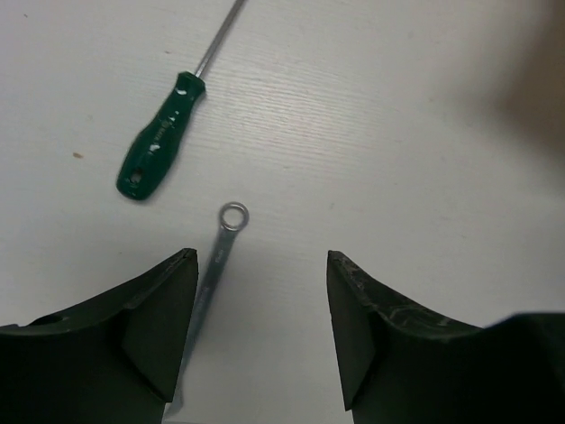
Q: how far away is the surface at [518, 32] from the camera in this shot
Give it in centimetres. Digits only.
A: 30.1
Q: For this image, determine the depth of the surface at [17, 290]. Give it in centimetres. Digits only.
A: 26.1
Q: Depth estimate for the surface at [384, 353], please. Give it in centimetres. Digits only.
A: 7.0
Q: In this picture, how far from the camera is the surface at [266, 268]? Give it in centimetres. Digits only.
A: 29.0
